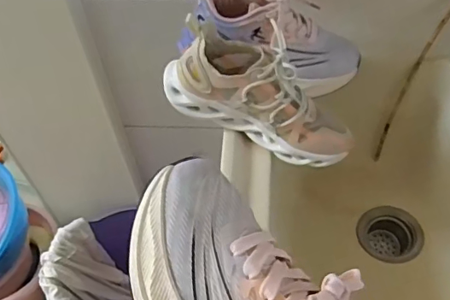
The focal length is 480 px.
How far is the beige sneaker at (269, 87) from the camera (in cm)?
60.8
